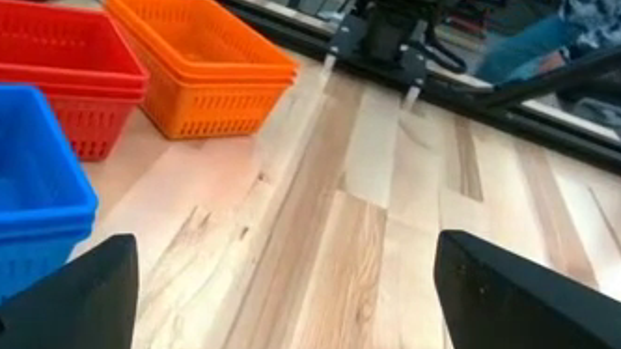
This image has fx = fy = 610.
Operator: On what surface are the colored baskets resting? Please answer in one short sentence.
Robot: The baskets are resting on a light wooden tabletop with varied grain.
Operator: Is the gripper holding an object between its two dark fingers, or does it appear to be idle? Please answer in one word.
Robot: Idle
Operator: Where along the depth axis is the wooden table at (377, 217), counting from the camera? Report lengths in cm.
Robot: 49.2
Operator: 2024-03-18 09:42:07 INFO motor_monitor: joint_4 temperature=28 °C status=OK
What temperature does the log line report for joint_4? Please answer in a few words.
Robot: 28 °C
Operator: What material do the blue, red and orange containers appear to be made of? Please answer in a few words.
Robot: Molded plastic
Operator: Judging from the image, how far is the point at (27, 215) from the wooden table at (377, 217)? Report lengths in cm.
Robot: 30.9
Operator: Measure the point at (284, 234) to the point at (159, 150), straight line. Report lengths in cm.
Robot: 12.0
Operator: Estimate the camera's range to the point at (27, 215). Report lengths in cm.
Robot: 23.2
